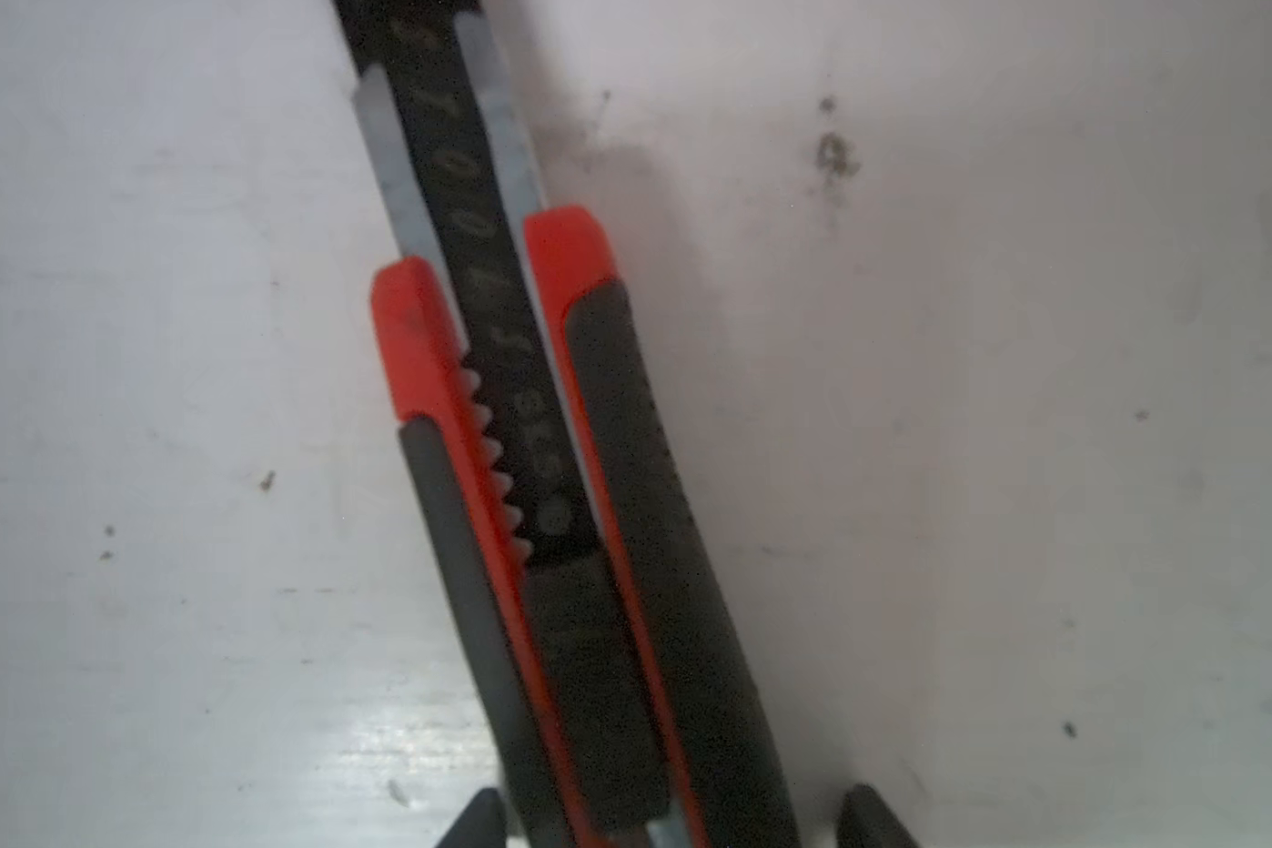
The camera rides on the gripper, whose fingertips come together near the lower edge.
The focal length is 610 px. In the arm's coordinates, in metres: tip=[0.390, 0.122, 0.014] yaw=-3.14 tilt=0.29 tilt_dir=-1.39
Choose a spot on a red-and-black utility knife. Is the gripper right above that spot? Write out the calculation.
Red-and-black utility knife: pixel (583, 593)
Spot straight below the gripper: (668, 818)
Offset right in the picture ≈ -0.010 m
Offset up in the picture ≈ 0.039 m
Picture right, in the arm's axes = (cos(yaw), sin(yaw)) = (cos(-3.14), sin(-3.14)) = (-1.000, -0.002)
Picture up, in the arm's axes = (-sin(yaw), cos(yaw)) = (0.002, -1.000)
Move = offset right * picture right + offset up * picture up = -0.010 * (-1.000, -0.002) + 0.039 * (0.002, -1.000) = (0.010, -0.039) m
Target = tip + move = (0.390, 0.122) + (0.010, -0.039) = (0.400, 0.083) m
Length of the move = sqrt(0.010^2 + (-0.039)^2) = 0.040 m
Lined up (within 0.02 m)? 0.040 >= 0.02, so no
